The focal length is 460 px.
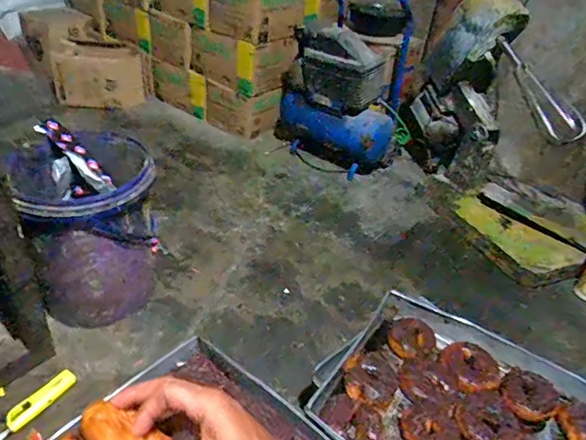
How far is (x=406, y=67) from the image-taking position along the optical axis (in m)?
1.716

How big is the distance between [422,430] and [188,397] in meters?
0.575

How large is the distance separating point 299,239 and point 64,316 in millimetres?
751

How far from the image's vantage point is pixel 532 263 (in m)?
1.423

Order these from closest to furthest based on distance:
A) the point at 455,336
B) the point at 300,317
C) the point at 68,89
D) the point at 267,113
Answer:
the point at 455,336
the point at 300,317
the point at 267,113
the point at 68,89

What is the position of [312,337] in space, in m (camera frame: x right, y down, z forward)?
(0.046, 0.288, 1.153)

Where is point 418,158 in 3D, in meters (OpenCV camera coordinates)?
(0.524, -0.259, 1.957)

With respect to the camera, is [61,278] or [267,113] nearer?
[61,278]

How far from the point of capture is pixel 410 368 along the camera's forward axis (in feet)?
2.956

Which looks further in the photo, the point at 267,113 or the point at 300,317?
the point at 267,113

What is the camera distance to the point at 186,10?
1.987 meters

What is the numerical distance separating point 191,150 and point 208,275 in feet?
2.876

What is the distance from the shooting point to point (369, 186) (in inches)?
71.41

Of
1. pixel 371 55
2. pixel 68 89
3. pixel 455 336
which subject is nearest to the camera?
pixel 455 336

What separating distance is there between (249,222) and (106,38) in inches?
60.53

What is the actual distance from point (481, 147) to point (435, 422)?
1147mm

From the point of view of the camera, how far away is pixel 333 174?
74.52 inches

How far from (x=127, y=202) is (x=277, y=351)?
20.23 inches

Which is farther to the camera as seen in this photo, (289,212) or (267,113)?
(267,113)

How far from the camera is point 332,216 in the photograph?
5.253ft

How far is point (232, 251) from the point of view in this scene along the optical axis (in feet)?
4.564

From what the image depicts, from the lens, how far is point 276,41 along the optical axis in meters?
1.800

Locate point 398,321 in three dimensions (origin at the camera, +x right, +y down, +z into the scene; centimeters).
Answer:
(22.0, 21.1, 99.4)
